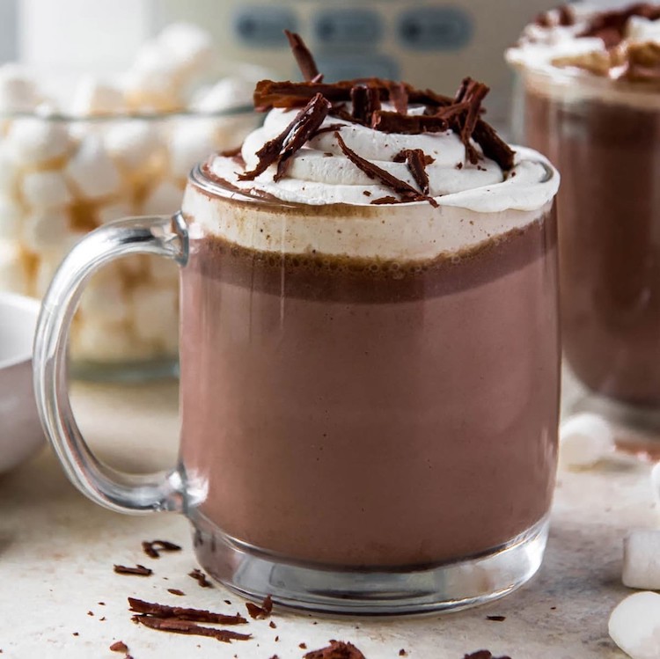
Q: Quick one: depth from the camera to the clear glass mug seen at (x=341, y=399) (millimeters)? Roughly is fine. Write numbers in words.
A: three hundred eighty-nine millimetres
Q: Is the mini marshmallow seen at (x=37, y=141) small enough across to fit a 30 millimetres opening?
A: yes
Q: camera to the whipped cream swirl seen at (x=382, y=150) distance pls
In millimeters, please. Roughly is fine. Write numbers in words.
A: three hundred ninety-seven millimetres
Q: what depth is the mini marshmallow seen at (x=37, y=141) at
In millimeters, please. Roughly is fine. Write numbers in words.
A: five hundred eighteen millimetres
